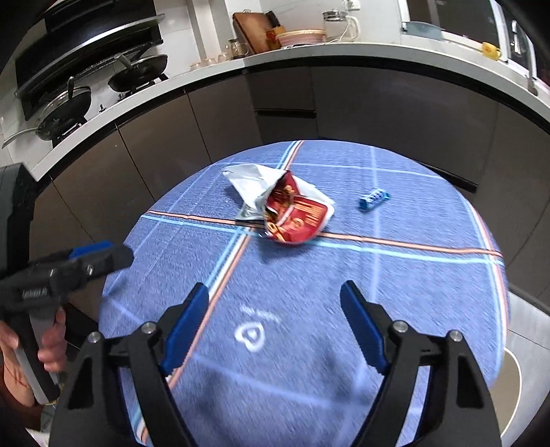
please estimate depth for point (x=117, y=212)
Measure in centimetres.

About 64 centimeters.

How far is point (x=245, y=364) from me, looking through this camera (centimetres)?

About 15 centimeters.

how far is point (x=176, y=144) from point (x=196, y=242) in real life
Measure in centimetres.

About 67 centimeters.

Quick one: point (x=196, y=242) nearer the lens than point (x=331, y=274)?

No.

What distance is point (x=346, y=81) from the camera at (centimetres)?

About 58 centimeters.

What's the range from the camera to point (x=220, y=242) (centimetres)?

About 26 centimeters.

